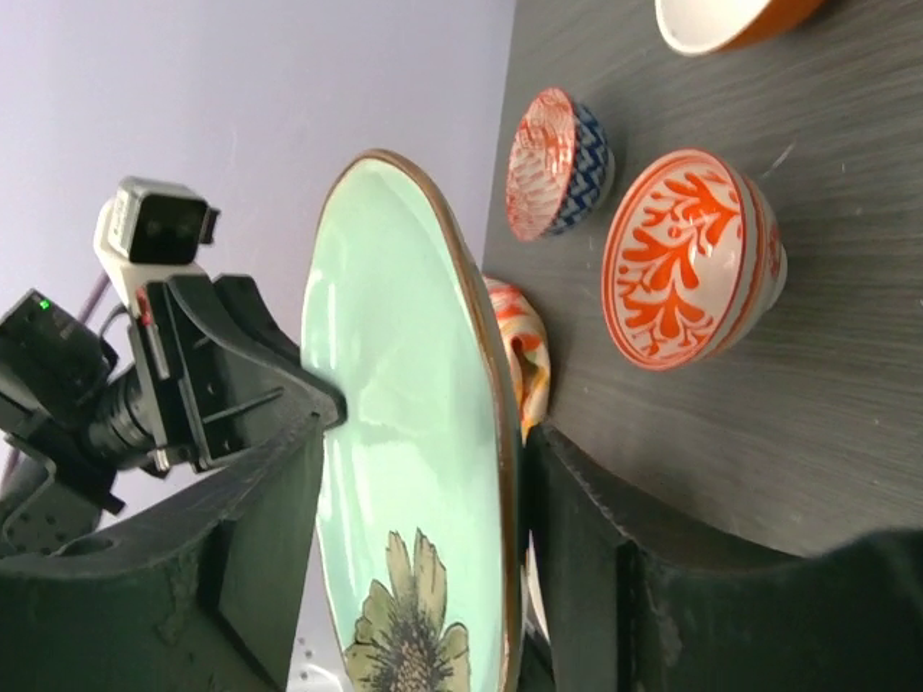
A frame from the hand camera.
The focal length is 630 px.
### Width of the red patterned bowl seen at (694, 255) please. (Unit: mm) A rough figure will do.
~112 mm

### I want the one farther from the camera, the pale green plate seen at (401, 338) or the orange floral cloth seen at (524, 335).
the orange floral cloth

### Tell me how far into the scene the red patterned bowl seen at (694, 255) sits, measured from the camera. (Unit: mm) A rough figure will do.
~359 mm

